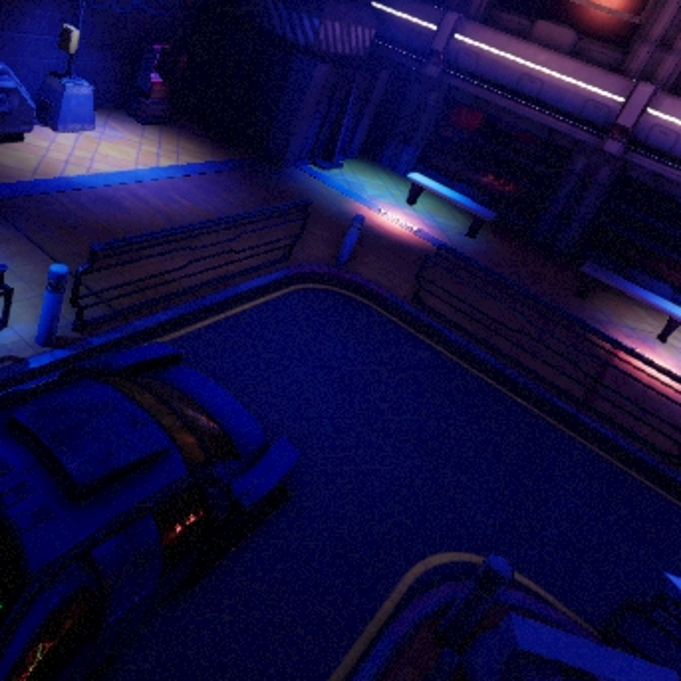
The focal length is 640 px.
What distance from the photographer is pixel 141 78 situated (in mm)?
14227

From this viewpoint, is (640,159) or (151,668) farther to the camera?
(640,159)

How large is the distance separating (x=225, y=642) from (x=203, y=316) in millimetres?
4890

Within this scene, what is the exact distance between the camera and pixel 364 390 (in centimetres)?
957

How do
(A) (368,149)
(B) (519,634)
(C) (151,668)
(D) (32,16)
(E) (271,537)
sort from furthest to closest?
(A) (368,149), (D) (32,16), (E) (271,537), (B) (519,634), (C) (151,668)

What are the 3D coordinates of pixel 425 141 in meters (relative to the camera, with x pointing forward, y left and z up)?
(18.82, -2.46, 6.00)

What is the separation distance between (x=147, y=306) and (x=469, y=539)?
5.04m

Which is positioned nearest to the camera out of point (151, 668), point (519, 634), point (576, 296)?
point (151, 668)

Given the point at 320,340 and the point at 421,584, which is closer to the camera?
the point at 421,584

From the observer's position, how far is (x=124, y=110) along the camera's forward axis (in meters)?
15.2

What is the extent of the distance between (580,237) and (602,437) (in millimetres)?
8524

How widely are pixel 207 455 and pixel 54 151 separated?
368 inches

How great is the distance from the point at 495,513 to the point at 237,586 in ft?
12.1

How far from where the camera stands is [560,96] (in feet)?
52.2

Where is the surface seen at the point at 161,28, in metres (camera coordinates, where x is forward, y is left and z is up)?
(14.70, 4.51, 7.87)

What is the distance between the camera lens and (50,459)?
4.23 metres

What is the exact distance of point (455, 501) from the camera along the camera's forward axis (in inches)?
331

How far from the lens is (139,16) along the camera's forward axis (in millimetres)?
13937

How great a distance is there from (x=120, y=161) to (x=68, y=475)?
33.0 feet

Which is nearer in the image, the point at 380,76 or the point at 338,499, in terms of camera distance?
the point at 338,499

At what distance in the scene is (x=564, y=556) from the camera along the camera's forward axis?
8398 mm

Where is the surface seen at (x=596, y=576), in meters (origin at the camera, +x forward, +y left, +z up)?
(8.34, -2.91, -2.68)

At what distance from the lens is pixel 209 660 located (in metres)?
5.54
